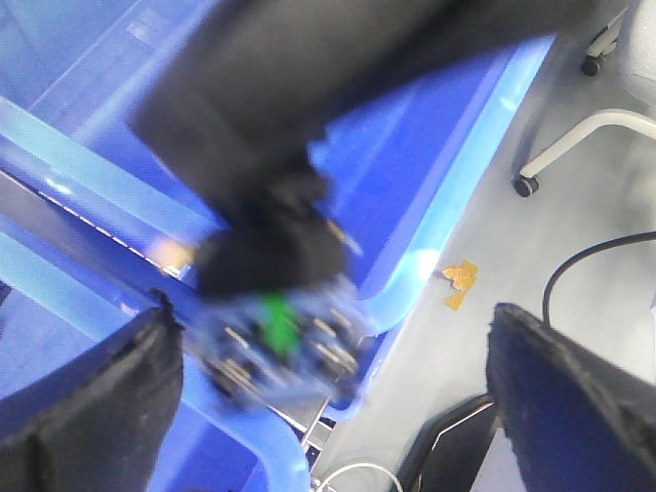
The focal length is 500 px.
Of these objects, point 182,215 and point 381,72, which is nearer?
point 381,72

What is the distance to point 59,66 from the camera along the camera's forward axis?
401 millimetres

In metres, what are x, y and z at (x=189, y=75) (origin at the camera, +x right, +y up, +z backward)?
(-0.024, 0.025, -0.086)

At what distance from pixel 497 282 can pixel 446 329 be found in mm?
175

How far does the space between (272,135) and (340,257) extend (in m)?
0.063

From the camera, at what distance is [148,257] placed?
235 mm

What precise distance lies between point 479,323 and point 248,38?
117.4 centimetres

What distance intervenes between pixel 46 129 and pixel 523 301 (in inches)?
45.17

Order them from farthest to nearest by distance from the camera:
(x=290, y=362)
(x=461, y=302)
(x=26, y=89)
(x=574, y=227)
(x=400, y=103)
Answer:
(x=574, y=227) → (x=461, y=302) → (x=400, y=103) → (x=26, y=89) → (x=290, y=362)

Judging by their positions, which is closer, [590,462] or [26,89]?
[590,462]

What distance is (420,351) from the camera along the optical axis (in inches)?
44.78

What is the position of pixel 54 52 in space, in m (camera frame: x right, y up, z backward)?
(-0.210, 0.131, -0.389)

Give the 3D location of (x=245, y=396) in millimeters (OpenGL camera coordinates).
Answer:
(-28, -58, -170)

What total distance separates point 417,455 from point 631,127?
2.539 ft

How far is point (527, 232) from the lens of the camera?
125.7cm

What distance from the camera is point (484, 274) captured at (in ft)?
3.980

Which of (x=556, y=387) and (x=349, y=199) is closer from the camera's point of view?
(x=556, y=387)

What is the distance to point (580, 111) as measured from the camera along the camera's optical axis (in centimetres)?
139.7

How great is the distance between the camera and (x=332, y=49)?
81 mm

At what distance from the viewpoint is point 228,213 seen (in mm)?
127

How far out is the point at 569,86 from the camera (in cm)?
143.0

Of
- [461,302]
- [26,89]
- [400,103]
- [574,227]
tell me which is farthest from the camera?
[574,227]

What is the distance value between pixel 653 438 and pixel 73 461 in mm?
76
